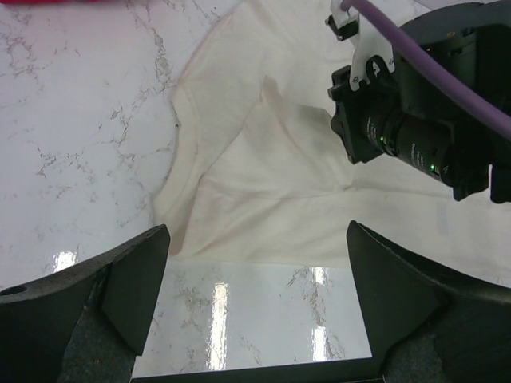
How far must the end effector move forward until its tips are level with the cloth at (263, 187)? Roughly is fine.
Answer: approximately 19 centimeters
